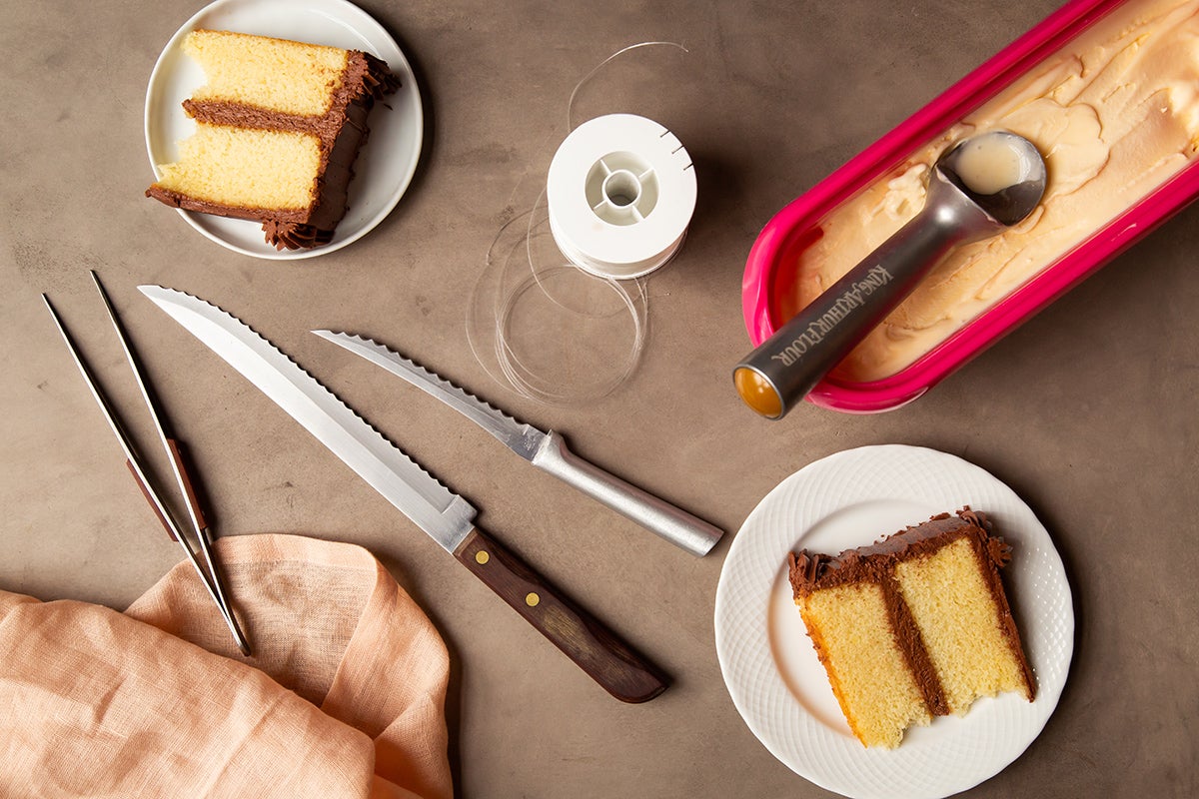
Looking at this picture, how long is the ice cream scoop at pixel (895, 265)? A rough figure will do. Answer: 165 mm.
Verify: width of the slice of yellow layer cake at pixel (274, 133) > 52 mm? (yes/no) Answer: Yes.
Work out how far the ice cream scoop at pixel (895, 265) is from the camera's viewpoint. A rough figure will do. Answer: 421 mm.
